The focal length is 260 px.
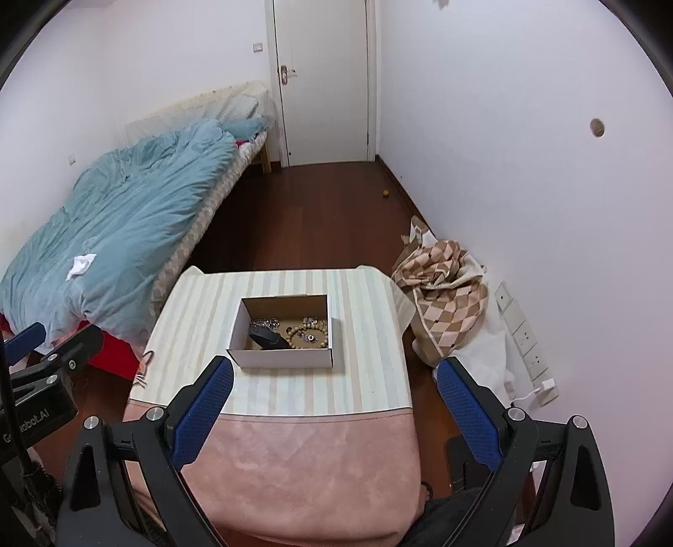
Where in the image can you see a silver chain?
[265,323]

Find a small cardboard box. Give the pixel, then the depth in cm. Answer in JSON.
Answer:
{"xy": [281, 358], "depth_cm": 42.5}

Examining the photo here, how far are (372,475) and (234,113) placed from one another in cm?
246.9

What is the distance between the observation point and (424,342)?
80.8cm

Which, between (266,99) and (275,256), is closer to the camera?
(275,256)

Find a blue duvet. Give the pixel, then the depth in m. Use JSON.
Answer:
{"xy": [126, 211], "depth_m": 0.725}

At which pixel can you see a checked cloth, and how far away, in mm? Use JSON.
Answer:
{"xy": [446, 282], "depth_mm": 888}

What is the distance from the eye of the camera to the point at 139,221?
62.4 cm

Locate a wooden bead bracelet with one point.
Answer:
(307, 335)

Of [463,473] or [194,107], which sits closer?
[463,473]

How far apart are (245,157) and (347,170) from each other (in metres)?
1.089

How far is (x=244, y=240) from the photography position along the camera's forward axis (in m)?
1.510

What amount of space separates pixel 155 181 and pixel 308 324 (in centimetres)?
111.0

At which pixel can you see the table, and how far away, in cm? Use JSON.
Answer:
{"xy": [370, 337], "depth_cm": 50.0}

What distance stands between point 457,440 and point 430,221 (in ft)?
3.683

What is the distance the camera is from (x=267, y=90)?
1.707m

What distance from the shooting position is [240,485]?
0.303 metres

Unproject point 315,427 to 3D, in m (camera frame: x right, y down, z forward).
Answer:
(-0.031, 0.231, 0.379)

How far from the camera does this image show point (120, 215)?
0.717m

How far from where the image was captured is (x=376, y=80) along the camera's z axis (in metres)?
1.778

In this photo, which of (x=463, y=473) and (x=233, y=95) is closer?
(x=463, y=473)

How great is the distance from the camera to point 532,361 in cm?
59.9

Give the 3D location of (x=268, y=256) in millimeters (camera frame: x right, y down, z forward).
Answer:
(-361, -163, 1392)
